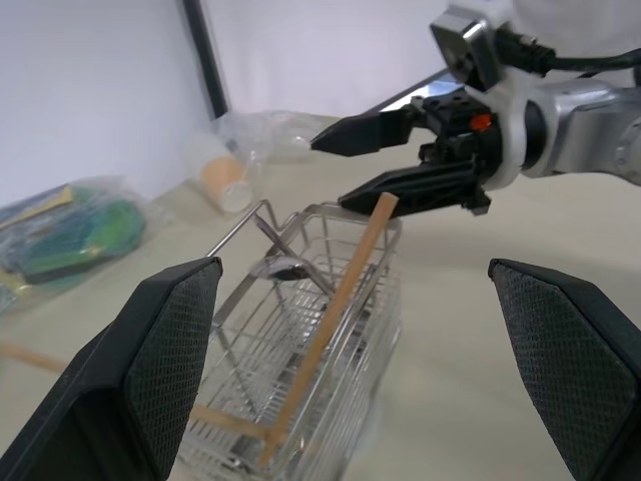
Tell me the distance between the point at (463, 184) and the point at (421, 189). (Unit: cm) No need to be exact. Just the number.
=> 3
So how far away from us is the point at (247, 134) in this picture? (Unit: cm) No need to be exact. Just the number.
=> 65
From this vantage point, how far off is the point at (275, 461)? (Unit: cm) No need to be exact. Just the number.
=> 17
Give me the range from the camera to the point at (187, 365). (Unit: cm) No need to be exact. Just the number.
=> 8
how far between the point at (275, 461) and the point at (589, 402)
(Unit: cm) No need to be exact. Just the number.
=> 14
the depth at the point at (589, 402)? (Unit: cm) No need to be exact. Just the number.
=> 7
Camera-to-point at (50, 194) range? (Unit: cm) No need to be exact. Just the number.
=> 51
